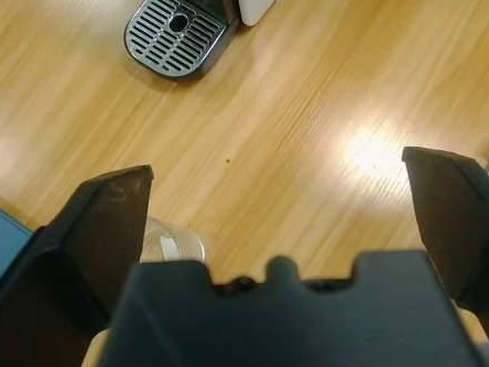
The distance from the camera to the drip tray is 31.1 cm.
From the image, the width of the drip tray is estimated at 8.6 cm.
